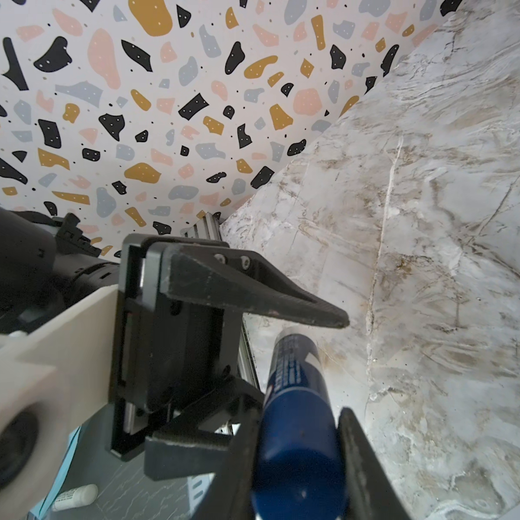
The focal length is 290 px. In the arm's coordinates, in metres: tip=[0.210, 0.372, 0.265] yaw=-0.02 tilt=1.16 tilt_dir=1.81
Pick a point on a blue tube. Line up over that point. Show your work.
Blue tube: pixel (295, 368)
Going straight down, the gripper lands at: (435, 459)
Gap right in the image ≈ -0.005 m
Gap up in the image ≈ 0.019 m
Image right, in the arm's axes = (cos(yaw), sin(yaw)) = (cos(-0.02), sin(-0.02)) = (1.000, -0.020)
Image up, in the arm's axes = (-sin(yaw), cos(yaw)) = (0.020, 1.000)
Move = gap right × image right + gap up × image up = -0.005 × (1.000, -0.020) + 0.019 × (0.020, 1.000) = (-0.005, 0.019) m
Target = tip + move = (0.210, 0.372) + (-0.005, 0.019) = (0.205, 0.391) m
Distance to move = √((-0.005)² + 0.019²) = 0.01965 m
Lined up to begin with (within 0.02 m)? 0.01965 < 0.02, so yes
